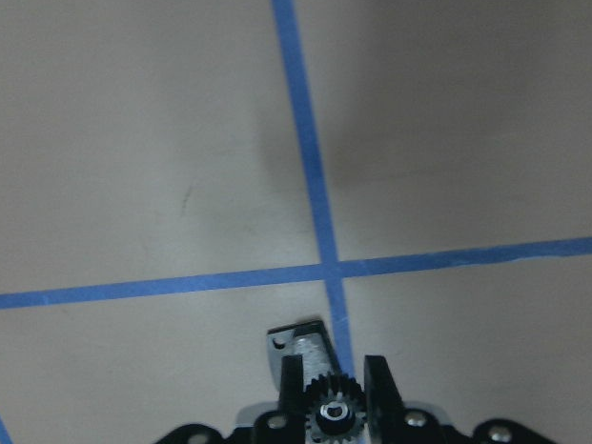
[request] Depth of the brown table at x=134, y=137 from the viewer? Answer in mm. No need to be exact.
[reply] The camera is separated from the brown table at x=134, y=137 by 220 millimetres.
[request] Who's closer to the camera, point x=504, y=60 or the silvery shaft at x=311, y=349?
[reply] Looking at point x=504, y=60 and the silvery shaft at x=311, y=349, what sits nearer the lens is point x=504, y=60.
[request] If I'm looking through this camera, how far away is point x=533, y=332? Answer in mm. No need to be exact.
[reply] The z-distance from the camera to point x=533, y=332 is 245 millimetres.
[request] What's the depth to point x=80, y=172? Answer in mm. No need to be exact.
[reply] Measured from the camera, point x=80, y=172 is 228 millimetres away.
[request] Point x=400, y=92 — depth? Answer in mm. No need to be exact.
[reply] Point x=400, y=92 has a depth from the camera of 205 millimetres.
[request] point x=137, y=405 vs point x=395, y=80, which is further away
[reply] Of the pair point x=137, y=405 and point x=395, y=80, the one farther out is point x=137, y=405.
